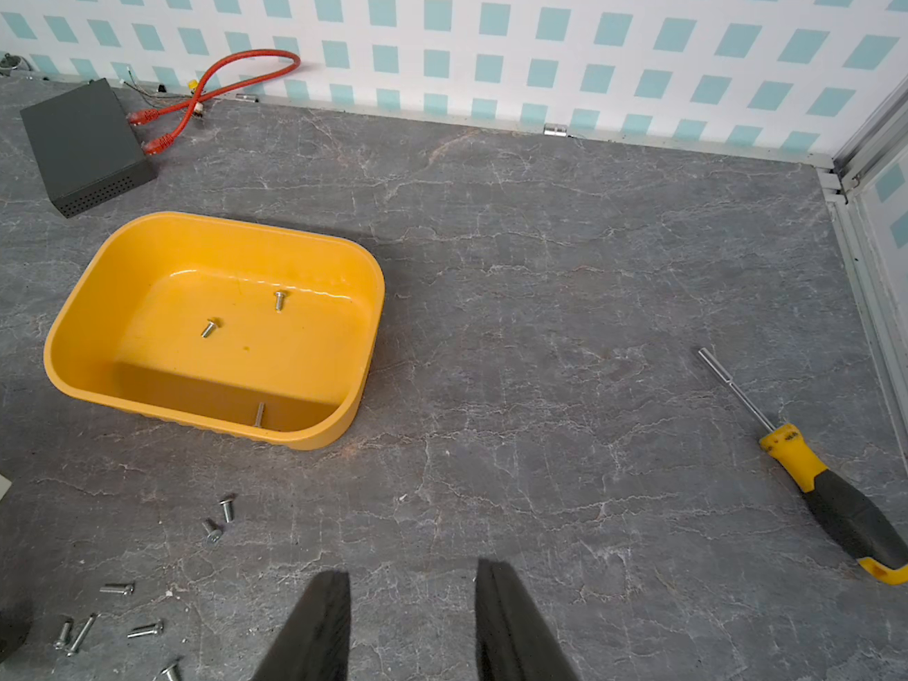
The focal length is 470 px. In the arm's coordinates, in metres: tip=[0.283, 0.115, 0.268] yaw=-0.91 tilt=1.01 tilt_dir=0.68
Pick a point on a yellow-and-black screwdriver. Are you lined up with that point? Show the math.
Yellow-and-black screwdriver: pixel (854, 521)
Where the gripper would land if it went straight down: (422, 631)
Offset right in the picture ≈ 0.297 m
Offset up in the picture ≈ 0.063 m
Picture right, in the arm's axes = (cos(yaw), sin(yaw)) = (cos(-0.91), sin(-0.91)) = (0.614, -0.790)
Picture up, in the arm's axes = (-sin(yaw), cos(yaw)) = (0.790, 0.614)
Move = offset right × picture right + offset up × picture up = 0.297 × (0.614, -0.790) + 0.063 × (0.790, 0.614) = (0.232, -0.196) m
New position = tip + move = (0.283, 0.115) + (0.232, -0.196) = (0.515, -0.081) m
Length of the move = √(0.232² + (-0.196)²) = 0.304 m
Lined up (within 0.02 m)? 0.304 ≥ 0.02, so no
